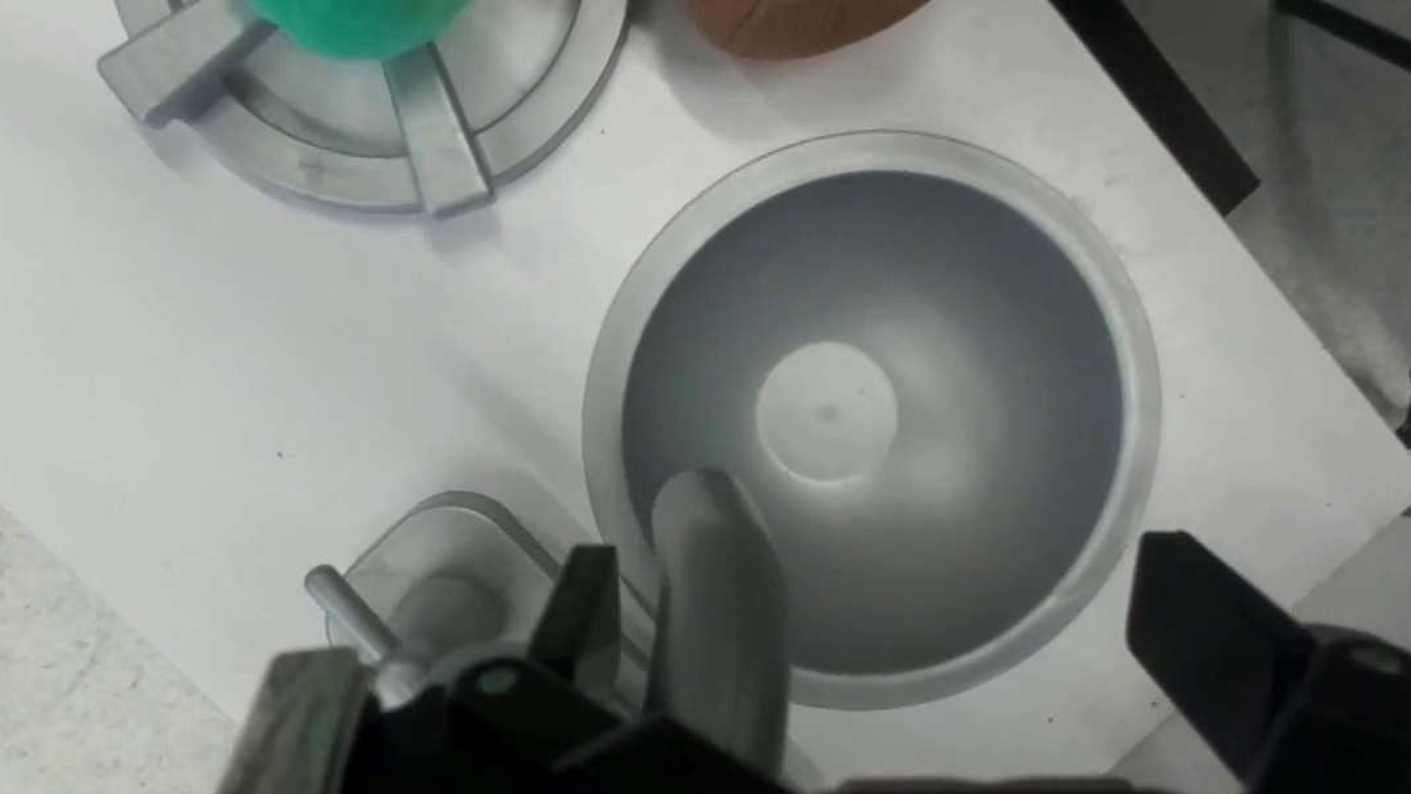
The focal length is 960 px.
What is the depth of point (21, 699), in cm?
78.0
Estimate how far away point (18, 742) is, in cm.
78.5
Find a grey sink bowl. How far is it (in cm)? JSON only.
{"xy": [870, 151], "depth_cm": 27.2}
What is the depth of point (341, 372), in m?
0.276
